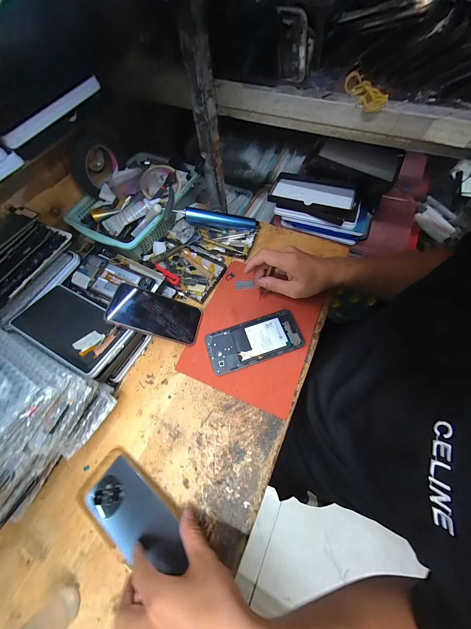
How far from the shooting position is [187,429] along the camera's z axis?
1.123 ft

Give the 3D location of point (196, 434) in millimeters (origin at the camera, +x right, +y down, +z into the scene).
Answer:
(-61, 186, 339)

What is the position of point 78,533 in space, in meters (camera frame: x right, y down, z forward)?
(-0.212, 0.295, 0.294)

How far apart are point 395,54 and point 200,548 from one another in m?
0.605

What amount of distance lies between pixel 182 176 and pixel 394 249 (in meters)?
0.511

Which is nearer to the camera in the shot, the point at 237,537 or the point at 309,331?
the point at 237,537

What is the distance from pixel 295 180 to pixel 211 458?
0.578m

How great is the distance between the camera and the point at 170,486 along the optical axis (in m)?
0.313

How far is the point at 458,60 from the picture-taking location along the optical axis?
243 millimetres

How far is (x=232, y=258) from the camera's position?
0.469 m

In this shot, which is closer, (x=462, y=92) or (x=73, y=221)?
(x=462, y=92)

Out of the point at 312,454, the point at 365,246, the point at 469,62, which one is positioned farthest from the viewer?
the point at 365,246

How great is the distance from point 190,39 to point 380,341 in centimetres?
46.1

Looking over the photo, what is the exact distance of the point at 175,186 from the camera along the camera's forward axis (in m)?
0.498

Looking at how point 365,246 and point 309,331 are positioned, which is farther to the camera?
point 365,246

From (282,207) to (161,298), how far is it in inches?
12.98

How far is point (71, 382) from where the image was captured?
11.10 inches

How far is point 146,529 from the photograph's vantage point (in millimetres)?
287

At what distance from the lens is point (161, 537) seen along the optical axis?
28.1 centimetres

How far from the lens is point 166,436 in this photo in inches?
13.40

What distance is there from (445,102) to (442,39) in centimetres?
5.7

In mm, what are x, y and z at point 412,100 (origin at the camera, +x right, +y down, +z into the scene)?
(223, -269, 273)

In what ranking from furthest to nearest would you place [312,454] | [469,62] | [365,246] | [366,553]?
[366,553] → [365,246] → [312,454] → [469,62]
